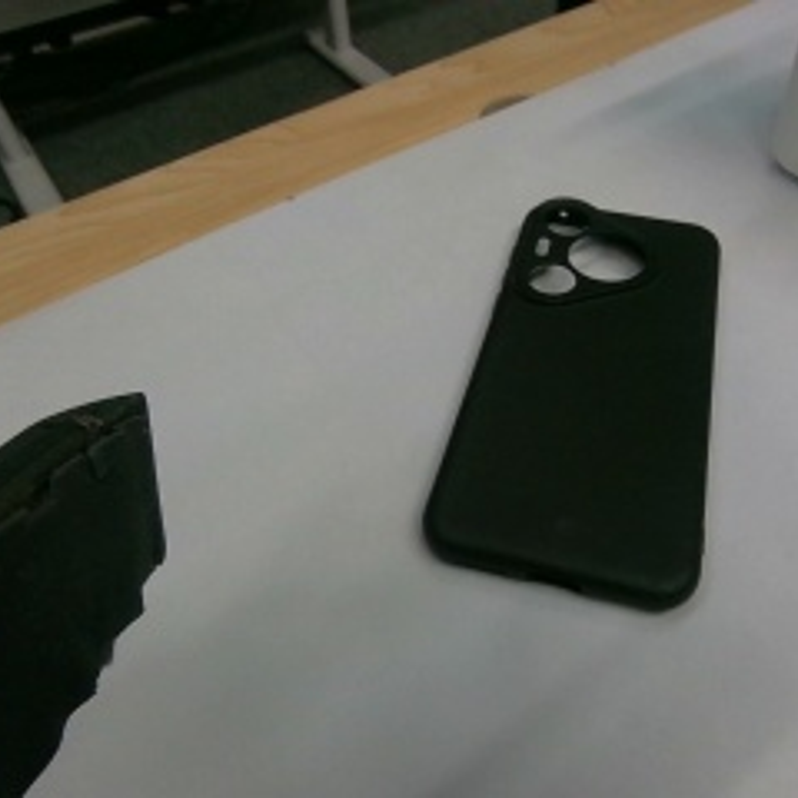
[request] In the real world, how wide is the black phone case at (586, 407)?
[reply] About 7.6 cm
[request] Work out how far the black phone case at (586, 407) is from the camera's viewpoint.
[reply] About 22.8 cm
